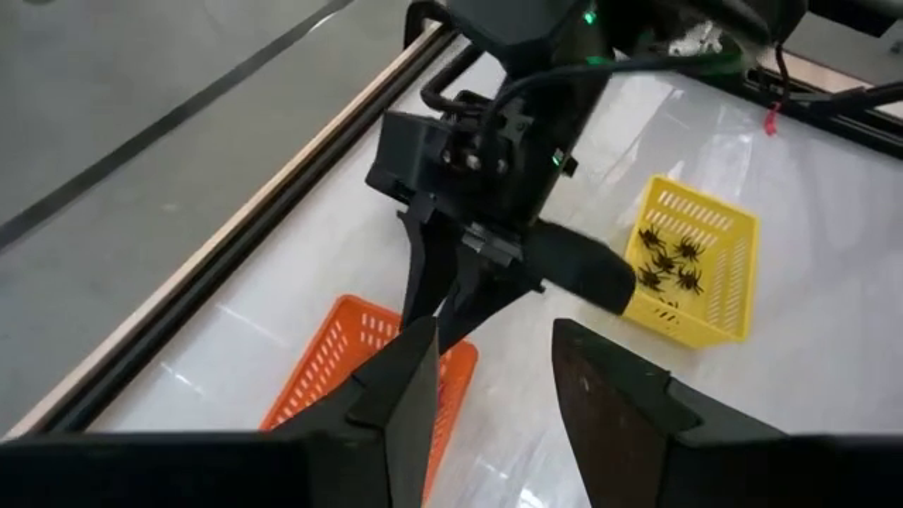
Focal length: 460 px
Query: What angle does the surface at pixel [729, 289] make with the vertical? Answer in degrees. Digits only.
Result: 5
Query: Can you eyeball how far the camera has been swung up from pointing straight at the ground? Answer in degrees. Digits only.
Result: 34
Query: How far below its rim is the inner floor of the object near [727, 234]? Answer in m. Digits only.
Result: 0.053
